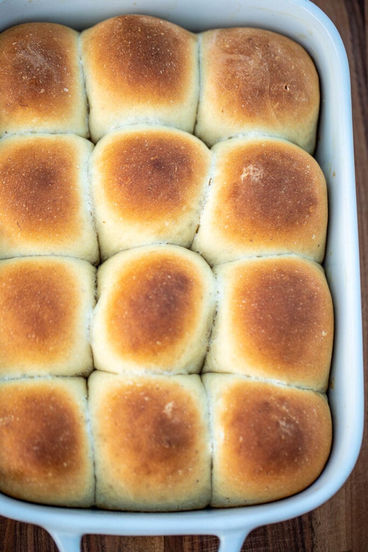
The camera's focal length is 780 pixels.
How wide is the baked dinner roll at pixel x=273, y=322 from the gripper's point of view? [cm] Digits only.

7.9

Tell me the width of the bread roll at pixel x=150, y=442 in the real world. [cm] Digits only.

6.4

Please report the distance between the lens and the bread roll at pixel x=150, y=442. [cm] Digits only.

41.9

